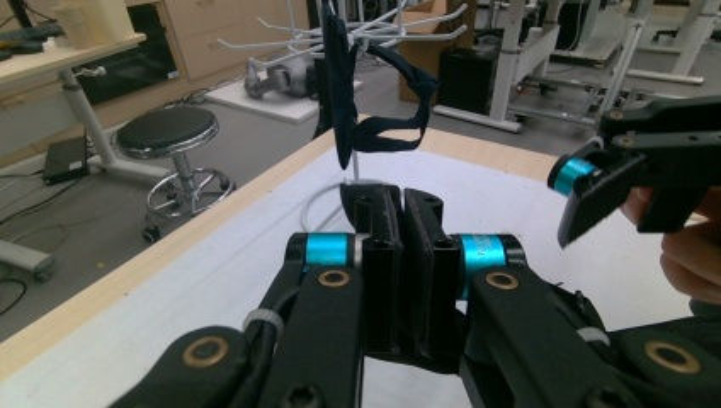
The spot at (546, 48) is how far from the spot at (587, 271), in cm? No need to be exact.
I'd say 235 centimetres.
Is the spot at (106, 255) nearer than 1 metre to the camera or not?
no
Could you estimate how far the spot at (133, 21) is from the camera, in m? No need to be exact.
It's about 2.25 metres away.
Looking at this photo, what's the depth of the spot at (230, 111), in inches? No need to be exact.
Somewhere near 94 inches.
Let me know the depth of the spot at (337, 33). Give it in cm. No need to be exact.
Roughly 24 centimetres.
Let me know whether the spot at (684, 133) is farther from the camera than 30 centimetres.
no
